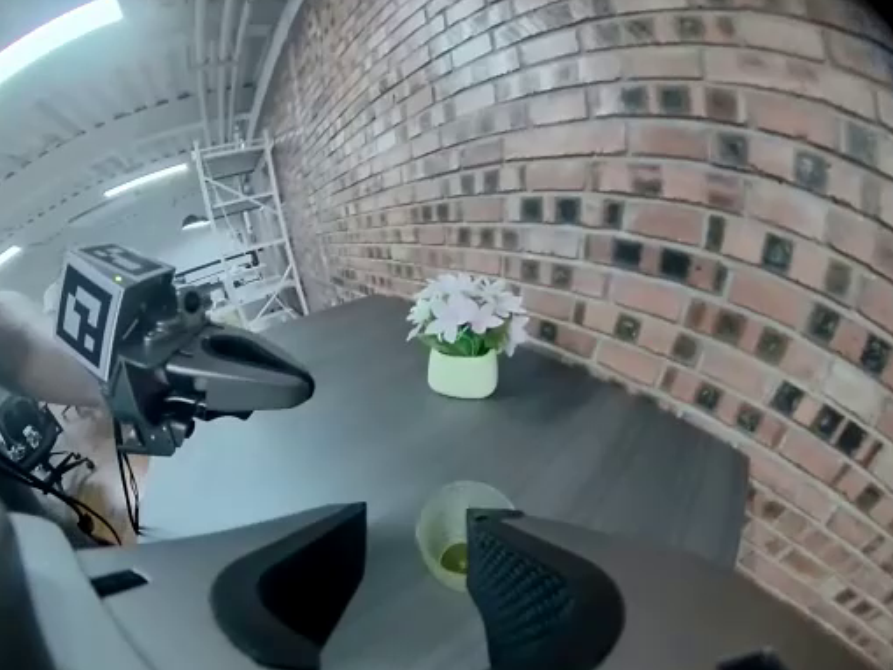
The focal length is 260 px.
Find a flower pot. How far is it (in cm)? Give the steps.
Location: (458, 377)
Edges: (428, 373), (496, 376)
Span in pixels = sqrt((496 - 428)^2 + (376 - 373)^2) = 68 px
Actual span ≈ 11.7 cm
Distance from the camera = focal length * actual span / span in pixels = 260 * 11.7 / 68 = 44.7 cm
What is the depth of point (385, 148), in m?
0.677
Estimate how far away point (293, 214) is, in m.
1.753
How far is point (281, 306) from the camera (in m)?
2.559
